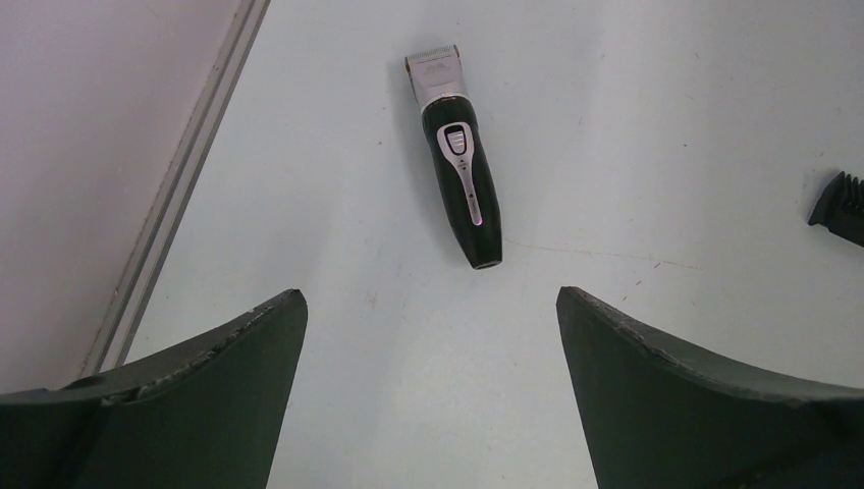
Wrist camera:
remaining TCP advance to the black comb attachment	130 millimetres.
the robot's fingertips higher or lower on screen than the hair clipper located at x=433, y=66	Lower.
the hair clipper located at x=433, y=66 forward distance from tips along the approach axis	244 millimetres.
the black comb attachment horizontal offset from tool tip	Right: 284 millimetres.
